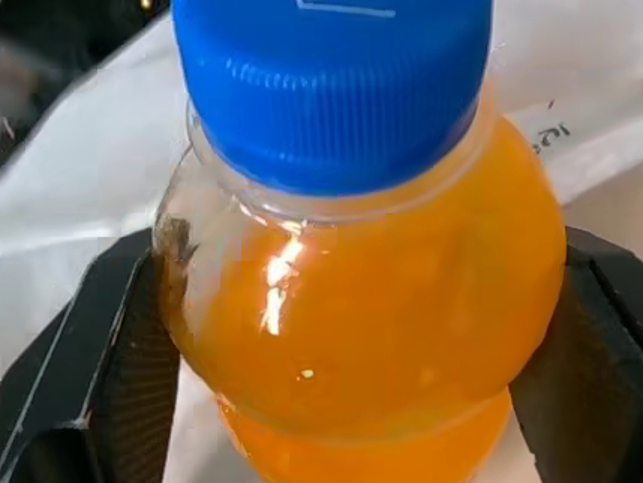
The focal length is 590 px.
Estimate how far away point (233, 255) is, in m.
0.07
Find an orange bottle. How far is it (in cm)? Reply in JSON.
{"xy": [360, 234], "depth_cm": 6.2}
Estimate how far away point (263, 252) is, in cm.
6.6
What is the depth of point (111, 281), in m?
0.07
